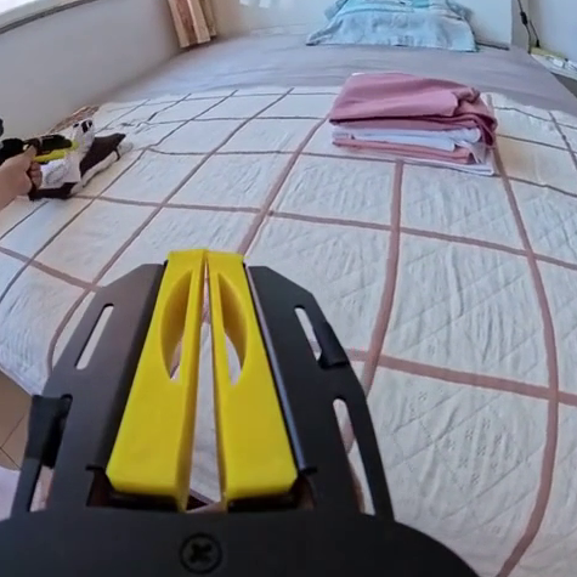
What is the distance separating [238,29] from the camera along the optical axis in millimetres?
2298

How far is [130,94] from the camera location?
1.522 metres

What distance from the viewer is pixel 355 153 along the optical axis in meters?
0.740

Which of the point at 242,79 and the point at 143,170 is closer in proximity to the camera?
the point at 143,170

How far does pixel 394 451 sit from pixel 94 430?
0.342 metres

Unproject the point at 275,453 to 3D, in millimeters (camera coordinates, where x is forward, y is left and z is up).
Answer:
(65, 2, -33)

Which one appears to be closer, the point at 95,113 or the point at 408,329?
the point at 408,329

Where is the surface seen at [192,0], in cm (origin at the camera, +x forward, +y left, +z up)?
(194.3, 57.7, 215.3)

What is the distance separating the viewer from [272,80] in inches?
49.73

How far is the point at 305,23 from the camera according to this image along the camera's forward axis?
2.132 m

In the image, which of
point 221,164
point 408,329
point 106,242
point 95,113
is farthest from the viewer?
point 95,113

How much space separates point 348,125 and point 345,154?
0.071 m

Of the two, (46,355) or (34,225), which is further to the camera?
(34,225)

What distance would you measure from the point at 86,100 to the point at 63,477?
7.316 ft

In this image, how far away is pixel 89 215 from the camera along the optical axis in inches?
27.26

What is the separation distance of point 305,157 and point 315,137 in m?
0.110

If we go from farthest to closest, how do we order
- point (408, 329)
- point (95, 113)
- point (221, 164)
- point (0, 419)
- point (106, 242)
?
point (95, 113), point (0, 419), point (221, 164), point (106, 242), point (408, 329)

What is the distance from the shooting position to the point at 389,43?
1676mm

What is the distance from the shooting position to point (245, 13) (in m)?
2.196

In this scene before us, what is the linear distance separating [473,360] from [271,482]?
1.295ft

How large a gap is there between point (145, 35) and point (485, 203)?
2.440 metres

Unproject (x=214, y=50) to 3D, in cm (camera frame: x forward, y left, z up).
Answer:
(201.4, 43.2, 166.6)

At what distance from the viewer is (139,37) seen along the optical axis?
5.983ft
